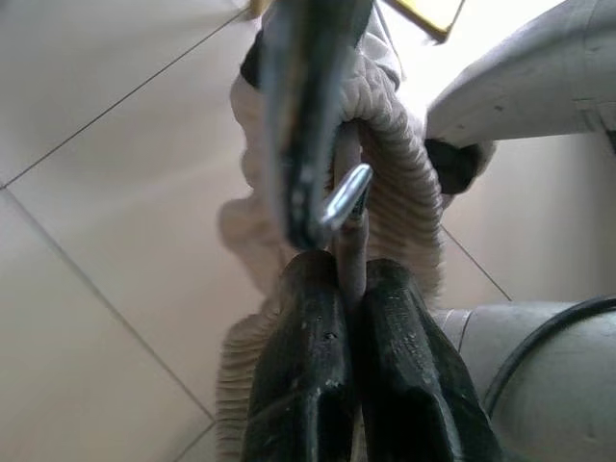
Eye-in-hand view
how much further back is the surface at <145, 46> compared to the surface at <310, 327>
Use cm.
72.2 cm

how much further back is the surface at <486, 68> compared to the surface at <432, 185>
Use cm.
14.8 cm

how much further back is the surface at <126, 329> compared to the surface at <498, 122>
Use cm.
37.8 cm

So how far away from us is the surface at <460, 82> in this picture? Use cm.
30.4 cm

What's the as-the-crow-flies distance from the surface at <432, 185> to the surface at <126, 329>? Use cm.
67.4 cm

